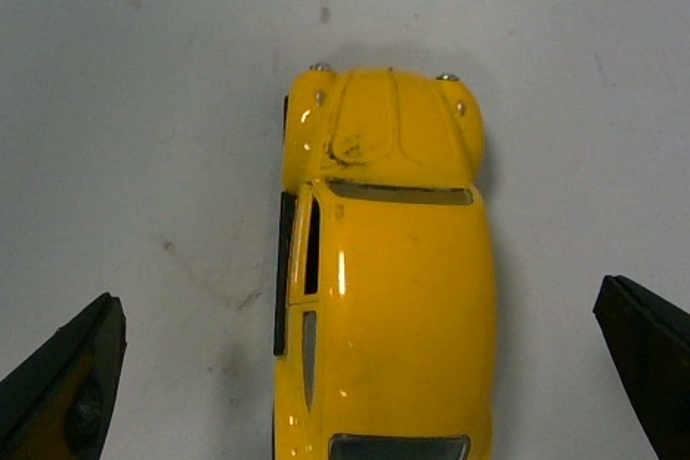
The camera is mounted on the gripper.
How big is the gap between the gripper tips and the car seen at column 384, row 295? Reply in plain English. The car seen at column 384, row 295 sits 1.1 centimetres from the gripper's fingertips.
